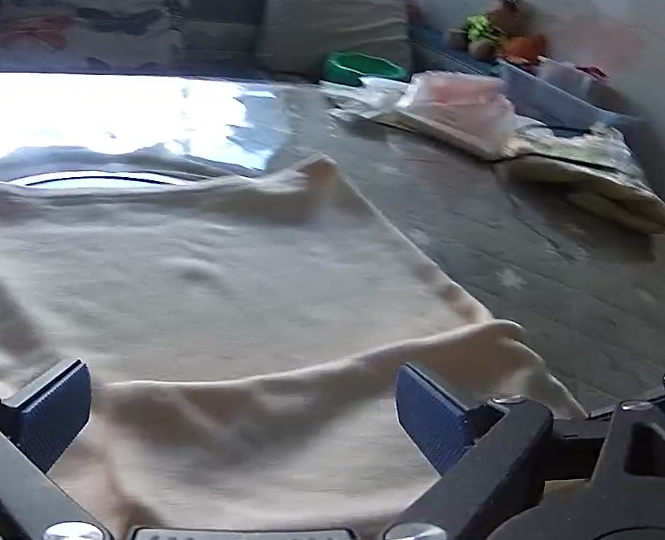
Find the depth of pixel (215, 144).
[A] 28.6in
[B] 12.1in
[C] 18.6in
C
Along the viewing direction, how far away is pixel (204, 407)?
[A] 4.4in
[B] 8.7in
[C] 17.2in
B
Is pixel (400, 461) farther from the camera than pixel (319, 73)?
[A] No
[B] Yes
A
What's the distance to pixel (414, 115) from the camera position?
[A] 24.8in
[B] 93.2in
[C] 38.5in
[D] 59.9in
A
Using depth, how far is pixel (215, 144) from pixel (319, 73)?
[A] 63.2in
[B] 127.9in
A
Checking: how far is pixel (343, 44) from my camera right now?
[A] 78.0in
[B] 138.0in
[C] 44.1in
A
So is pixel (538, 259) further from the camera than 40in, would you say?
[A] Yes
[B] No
B
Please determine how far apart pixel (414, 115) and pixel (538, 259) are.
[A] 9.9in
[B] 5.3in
A
